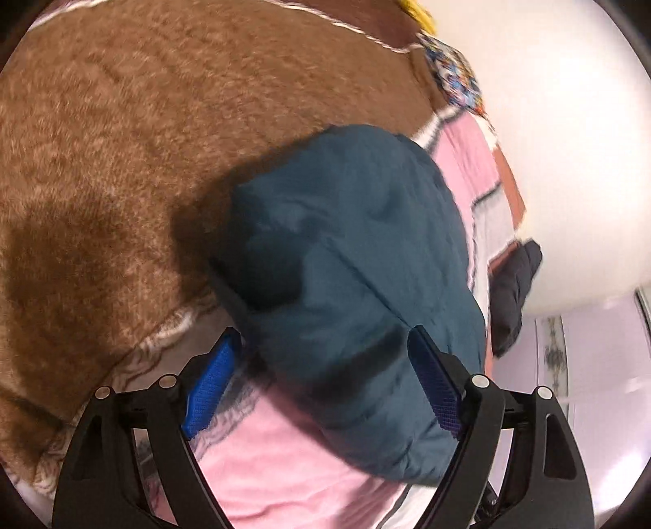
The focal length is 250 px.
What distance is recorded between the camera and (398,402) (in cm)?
11.0

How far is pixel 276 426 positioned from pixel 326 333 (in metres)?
0.079

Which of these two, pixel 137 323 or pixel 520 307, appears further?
pixel 520 307

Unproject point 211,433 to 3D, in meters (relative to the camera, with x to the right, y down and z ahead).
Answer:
(-0.056, 0.083, 0.099)

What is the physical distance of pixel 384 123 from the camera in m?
0.302

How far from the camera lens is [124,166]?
83mm

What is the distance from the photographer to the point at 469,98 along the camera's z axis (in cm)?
78.1

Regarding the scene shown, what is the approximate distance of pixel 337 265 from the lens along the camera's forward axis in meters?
0.105

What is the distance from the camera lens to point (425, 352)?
0.091m

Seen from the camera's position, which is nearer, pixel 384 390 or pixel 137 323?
pixel 137 323

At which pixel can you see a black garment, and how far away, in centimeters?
(513, 293), 91.8 centimeters

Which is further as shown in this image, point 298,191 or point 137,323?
point 298,191

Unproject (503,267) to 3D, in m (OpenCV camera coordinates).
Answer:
(0.927, -0.010, 1.060)

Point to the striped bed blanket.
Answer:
(102,134)

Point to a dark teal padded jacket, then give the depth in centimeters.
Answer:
[358,261], 11.3 centimeters

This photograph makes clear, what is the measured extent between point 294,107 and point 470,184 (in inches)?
40.78

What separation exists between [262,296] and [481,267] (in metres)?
0.933

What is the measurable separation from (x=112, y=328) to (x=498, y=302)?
1220 mm

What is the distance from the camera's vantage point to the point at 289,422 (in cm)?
13.2

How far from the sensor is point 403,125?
37.1 cm
